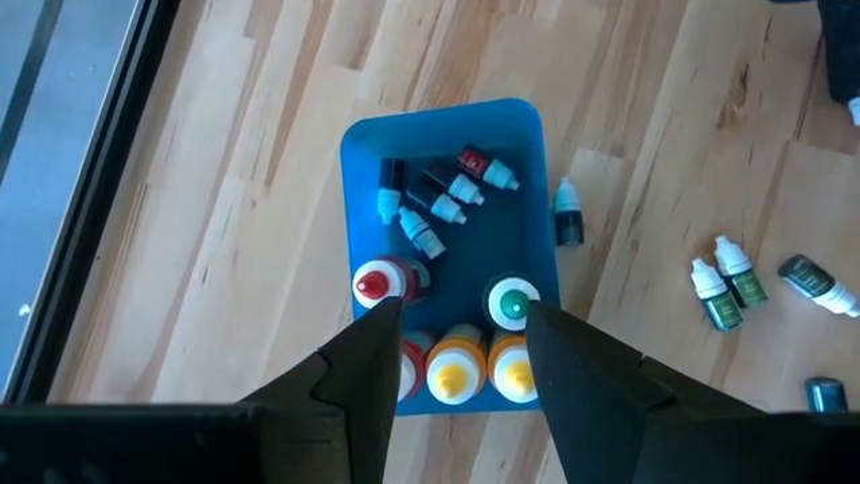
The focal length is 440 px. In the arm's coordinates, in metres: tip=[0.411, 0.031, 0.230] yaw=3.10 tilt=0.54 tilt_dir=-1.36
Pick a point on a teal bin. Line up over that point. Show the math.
Teal bin: at (450, 148)
Spot straight below the gripper: (487, 321)
Offset right in the image ~ -0.025 m
Offset up in the image ~ 0.126 m
Image right, in the arm's axes = (cos(yaw), sin(yaw)) = (cos(3.10), sin(3.10)) = (-0.999, 0.042)
Image up, in the arm's axes = (-sin(yaw), cos(yaw)) = (-0.042, -0.999)
Move = offset right * image right + offset up * image up = -0.025 * (-0.999, 0.042) + 0.126 * (-0.042, -0.999) = (0.020, -0.127) m
Goal = tip + move = (0.411, 0.031) + (0.020, -0.127) = (0.431, -0.096) m
Length of the move = sqrt(0.020**2 + (-0.127)**2) = 0.129 m
Already lined up (within 0.02 m)? 0.129 >= 0.02, so no
